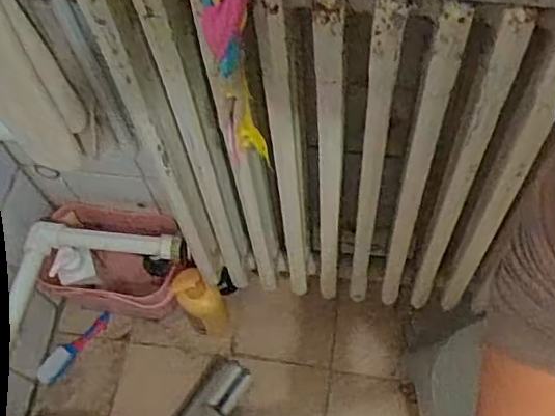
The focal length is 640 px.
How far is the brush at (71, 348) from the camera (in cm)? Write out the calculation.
Edge pixels: (104, 311), (39, 382)
True size across the line of sight ≈ 18.7 cm
Size in pixels = √((104 - 39)² + (382 - 311)²) = 96 px
Distance = focal length · true size / size in pixels = 640 · 18.7 / 96 = 124.7 cm
